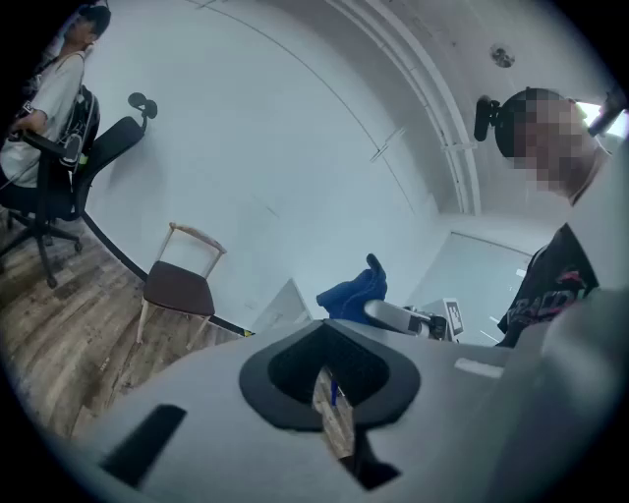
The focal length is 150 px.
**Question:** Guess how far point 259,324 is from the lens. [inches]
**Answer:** 49.1

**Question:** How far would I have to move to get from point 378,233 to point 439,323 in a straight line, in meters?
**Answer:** 1.374

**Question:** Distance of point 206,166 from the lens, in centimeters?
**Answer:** 77.7

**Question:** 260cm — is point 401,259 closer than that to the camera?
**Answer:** yes

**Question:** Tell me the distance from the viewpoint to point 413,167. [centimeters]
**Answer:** 139.5

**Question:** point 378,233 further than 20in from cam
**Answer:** yes

